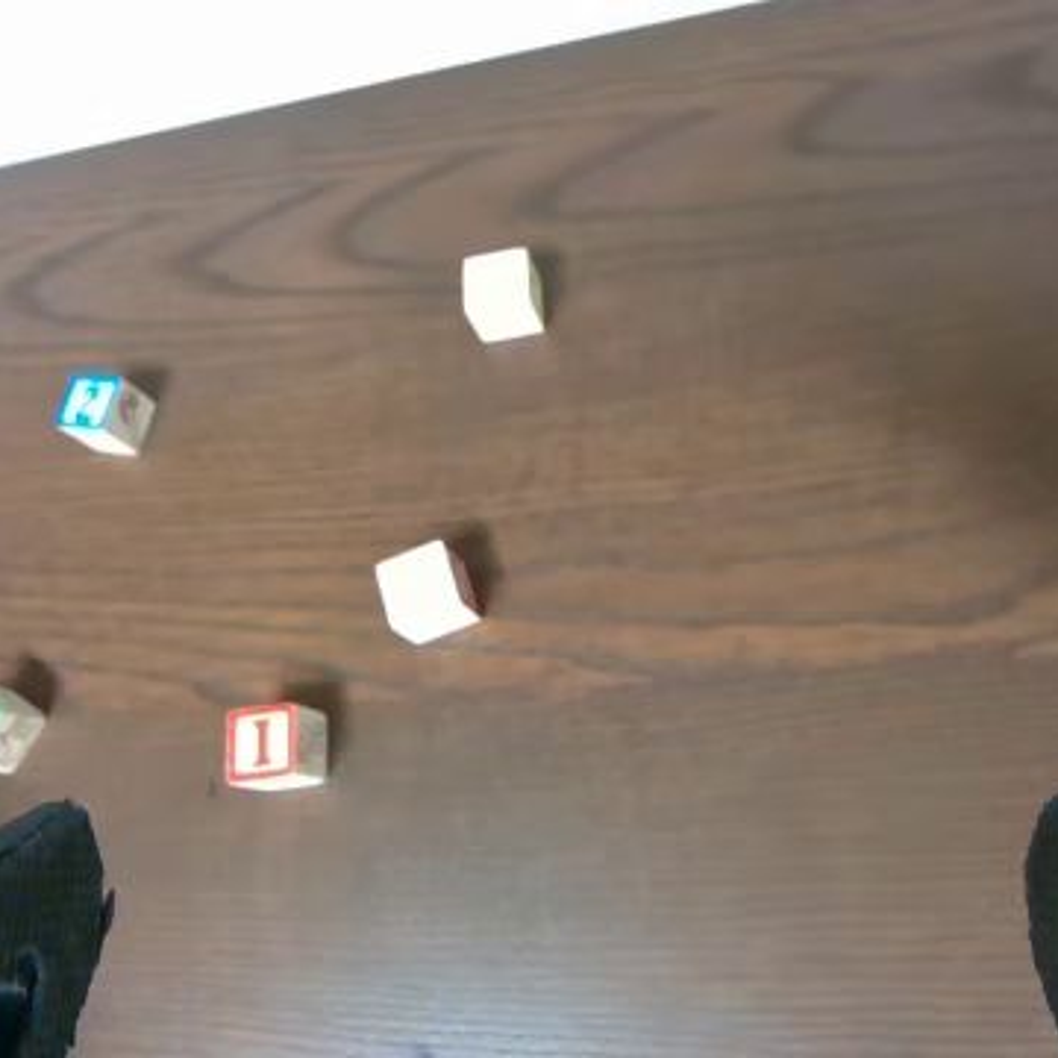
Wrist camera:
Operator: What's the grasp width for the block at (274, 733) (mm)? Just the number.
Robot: 40
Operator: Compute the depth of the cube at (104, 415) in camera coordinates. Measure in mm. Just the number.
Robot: 464
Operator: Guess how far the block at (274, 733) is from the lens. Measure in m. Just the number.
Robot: 0.383
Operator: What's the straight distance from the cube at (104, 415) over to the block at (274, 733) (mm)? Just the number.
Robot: 192
